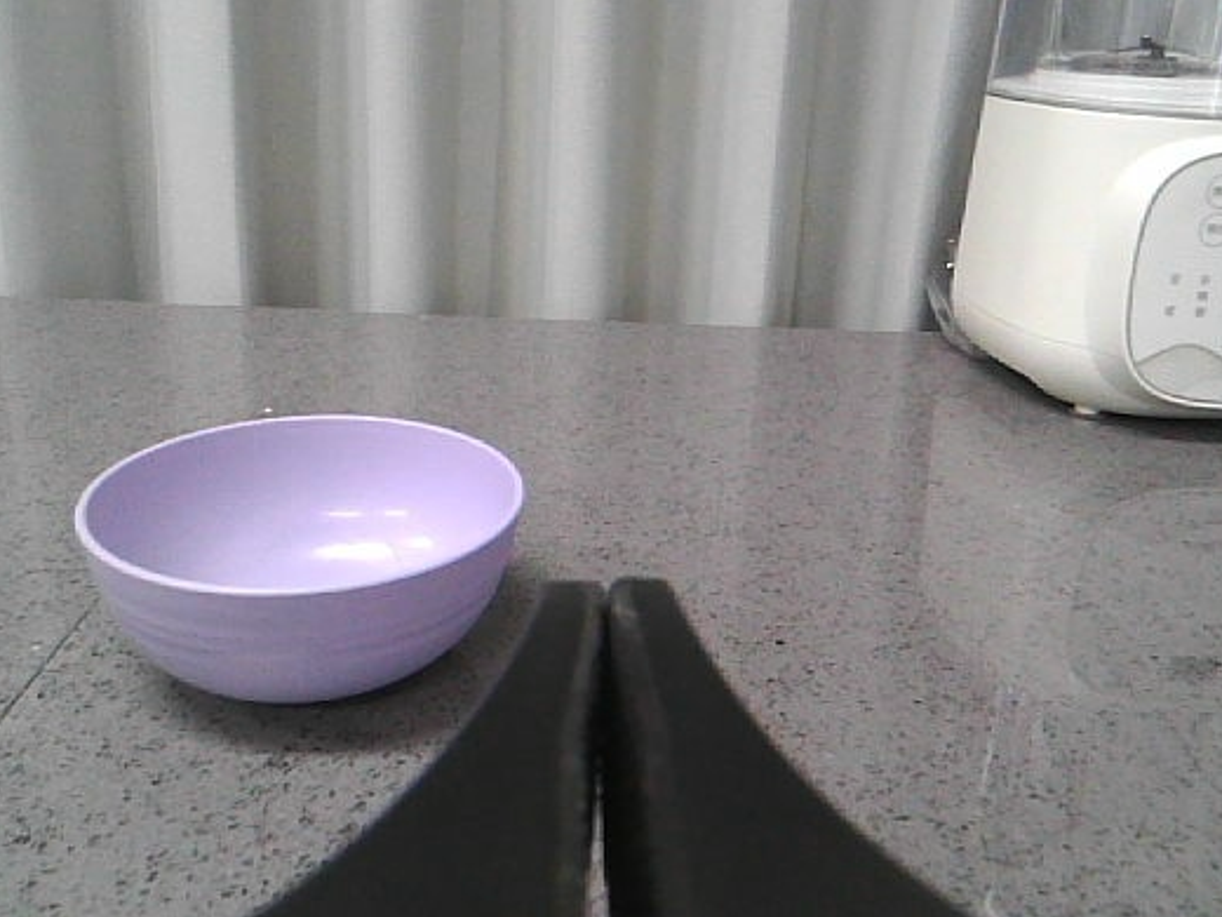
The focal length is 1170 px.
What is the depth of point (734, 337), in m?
0.786
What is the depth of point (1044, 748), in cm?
35.7
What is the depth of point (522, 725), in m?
0.088
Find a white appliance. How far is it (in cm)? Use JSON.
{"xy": [1162, 241], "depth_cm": 58.3}
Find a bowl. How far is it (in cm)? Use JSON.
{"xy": [299, 558], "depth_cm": 41.6}
